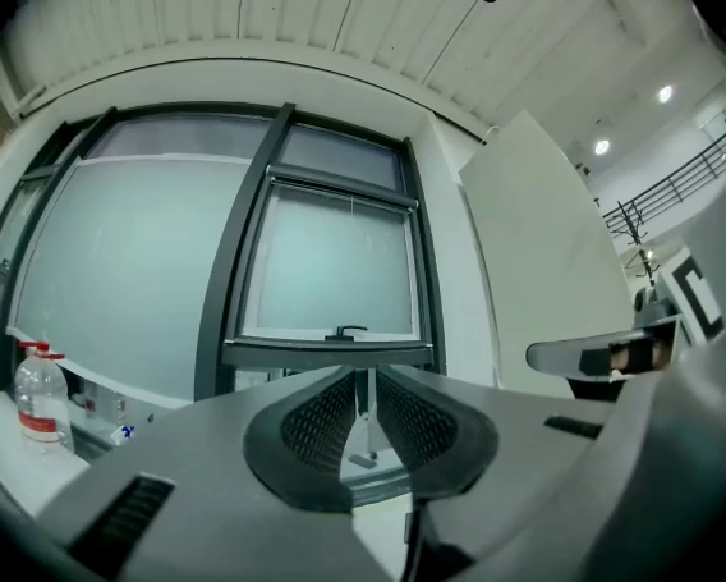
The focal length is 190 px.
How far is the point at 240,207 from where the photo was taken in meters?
0.670

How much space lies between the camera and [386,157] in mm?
1309

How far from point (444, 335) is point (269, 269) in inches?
32.59

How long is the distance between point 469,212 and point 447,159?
40.4cm

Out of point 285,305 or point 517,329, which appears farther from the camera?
point 285,305

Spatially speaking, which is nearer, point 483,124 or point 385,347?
point 385,347

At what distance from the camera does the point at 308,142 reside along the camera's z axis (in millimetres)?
1089

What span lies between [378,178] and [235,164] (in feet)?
2.964

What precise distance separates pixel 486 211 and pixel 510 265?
248 millimetres

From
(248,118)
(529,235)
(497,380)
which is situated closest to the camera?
(529,235)

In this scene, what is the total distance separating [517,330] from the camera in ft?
1.682

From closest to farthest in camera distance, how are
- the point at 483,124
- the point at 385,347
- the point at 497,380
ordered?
the point at 497,380
the point at 385,347
the point at 483,124

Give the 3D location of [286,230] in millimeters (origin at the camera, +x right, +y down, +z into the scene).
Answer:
(-356, -278, 840)

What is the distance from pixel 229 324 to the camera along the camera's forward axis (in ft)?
1.940

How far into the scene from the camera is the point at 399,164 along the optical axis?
52.01 inches

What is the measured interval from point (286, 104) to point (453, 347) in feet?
5.840

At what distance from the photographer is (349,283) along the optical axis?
87.9 centimetres

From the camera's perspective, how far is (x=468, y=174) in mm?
725

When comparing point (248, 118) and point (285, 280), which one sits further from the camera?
point (248, 118)

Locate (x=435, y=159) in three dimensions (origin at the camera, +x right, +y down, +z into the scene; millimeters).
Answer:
(439, -791, 974)

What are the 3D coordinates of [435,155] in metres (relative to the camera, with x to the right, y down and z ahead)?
(0.441, -0.819, 0.970)

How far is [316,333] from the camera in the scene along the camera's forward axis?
0.769 meters

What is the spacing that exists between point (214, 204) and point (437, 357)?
125.2 cm
